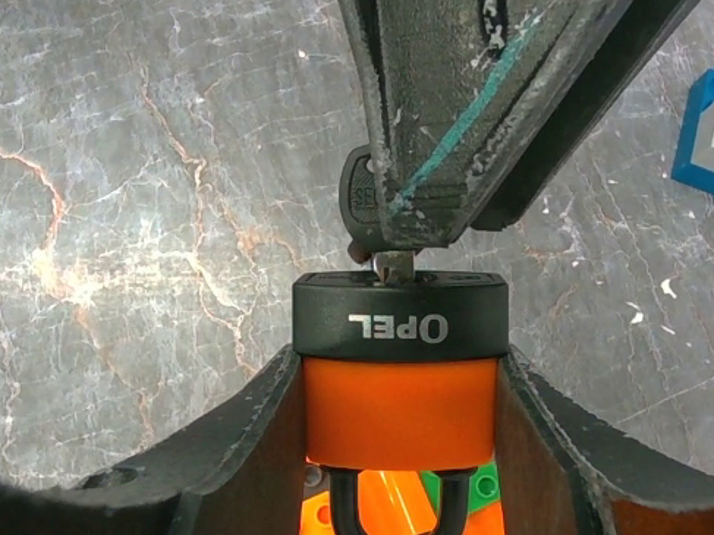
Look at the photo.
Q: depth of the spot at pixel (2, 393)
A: approximately 11.0 inches
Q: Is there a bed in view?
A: no
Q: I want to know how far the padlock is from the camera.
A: approximately 5.1 inches
